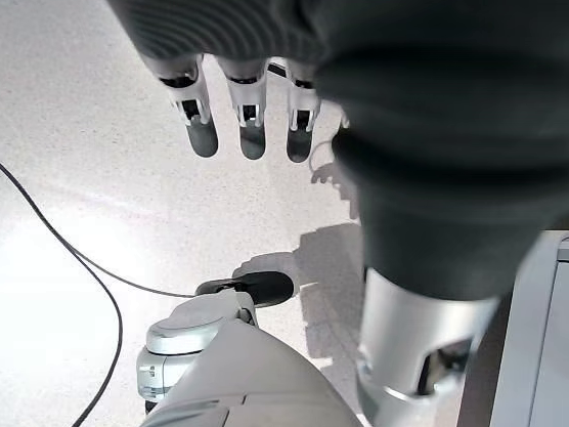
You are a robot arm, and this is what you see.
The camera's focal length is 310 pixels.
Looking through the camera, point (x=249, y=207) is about 0.60 meters away.
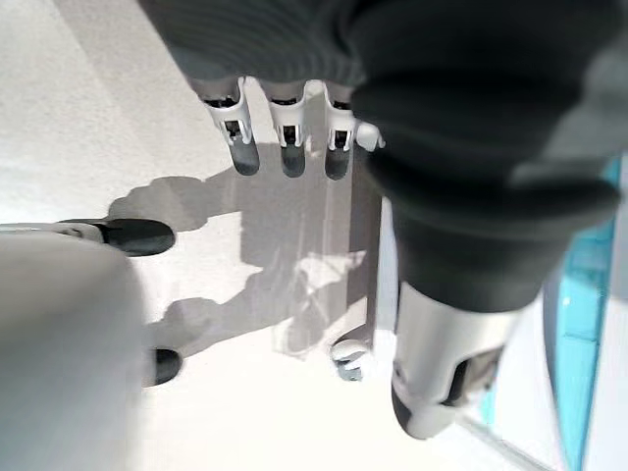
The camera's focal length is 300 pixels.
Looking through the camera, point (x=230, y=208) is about 0.62 meters away.
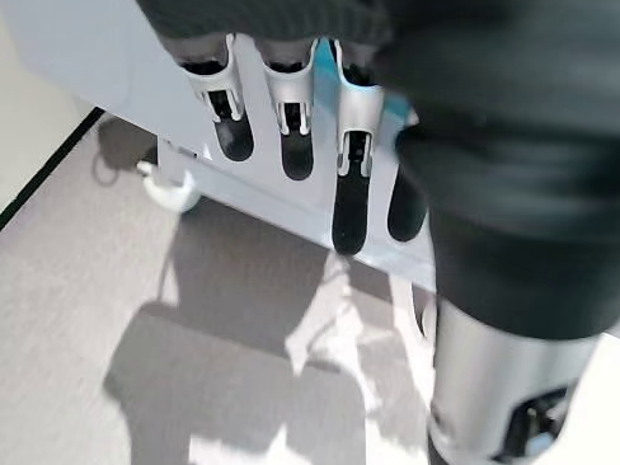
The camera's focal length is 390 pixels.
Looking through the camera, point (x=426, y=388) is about 0.70 meters away.
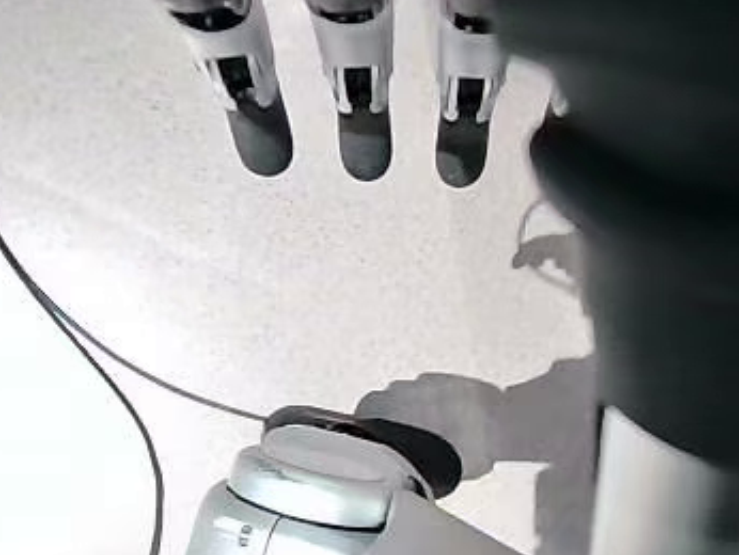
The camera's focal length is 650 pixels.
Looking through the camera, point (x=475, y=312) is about 0.62 meters away.
